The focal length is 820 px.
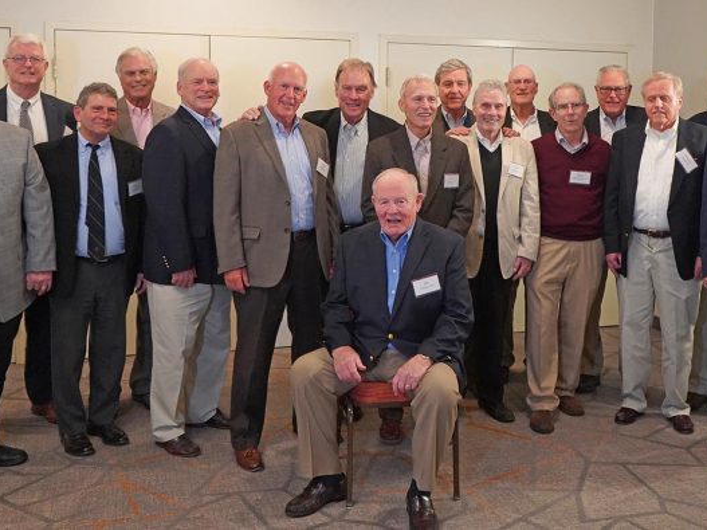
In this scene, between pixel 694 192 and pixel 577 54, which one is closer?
pixel 694 192

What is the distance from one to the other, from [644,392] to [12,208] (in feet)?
10.3

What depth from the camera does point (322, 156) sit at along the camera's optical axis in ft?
11.8

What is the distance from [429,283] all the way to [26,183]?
1.73 m

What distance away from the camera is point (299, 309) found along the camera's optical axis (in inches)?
141

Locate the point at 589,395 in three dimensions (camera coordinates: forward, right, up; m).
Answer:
(4.61, 1.33, -0.73)

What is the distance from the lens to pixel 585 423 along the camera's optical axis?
13.5ft

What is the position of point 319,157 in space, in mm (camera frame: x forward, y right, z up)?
(3578, -146, 468)

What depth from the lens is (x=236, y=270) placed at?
3.40 metres

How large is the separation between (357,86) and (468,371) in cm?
160

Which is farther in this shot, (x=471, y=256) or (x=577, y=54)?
(x=577, y=54)

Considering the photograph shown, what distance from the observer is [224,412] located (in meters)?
4.29

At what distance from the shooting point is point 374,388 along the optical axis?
123 inches

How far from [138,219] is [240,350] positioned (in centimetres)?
79

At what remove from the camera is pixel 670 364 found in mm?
4073

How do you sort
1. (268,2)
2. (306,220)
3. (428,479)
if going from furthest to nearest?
(268,2), (306,220), (428,479)

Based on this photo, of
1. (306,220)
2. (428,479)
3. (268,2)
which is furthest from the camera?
(268,2)

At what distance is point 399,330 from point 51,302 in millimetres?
1598

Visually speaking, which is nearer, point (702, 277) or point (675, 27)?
point (702, 277)

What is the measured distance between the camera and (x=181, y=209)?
11.2 feet

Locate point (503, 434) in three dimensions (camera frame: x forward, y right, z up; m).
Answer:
(3.96, 0.73, -0.82)

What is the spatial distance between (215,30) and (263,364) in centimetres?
281

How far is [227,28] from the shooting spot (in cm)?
546
